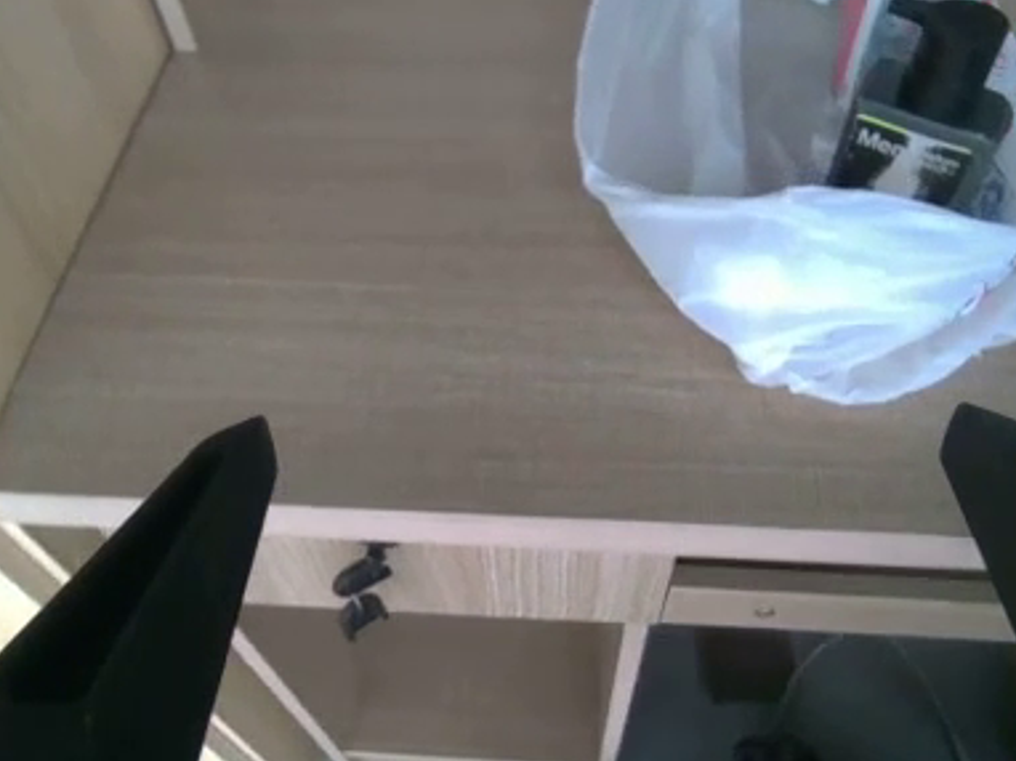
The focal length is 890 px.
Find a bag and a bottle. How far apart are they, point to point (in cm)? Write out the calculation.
Bag: pixel (852, 286), depth ≈ 36.2 cm
Bottle: pixel (929, 118), depth ≈ 35.7 cm
Offset in the image plane ≈ 7.4 cm
Depth offset = 36.2 - 35.7 = 0.5 cm
Total distance = sqrt(offset in the image plane^2 + depth offset^2) = sqrt(7.4^2 + 0.5^2) = 7.4 cm
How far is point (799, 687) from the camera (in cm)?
103.6
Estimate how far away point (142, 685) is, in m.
0.090
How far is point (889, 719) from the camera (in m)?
1.017
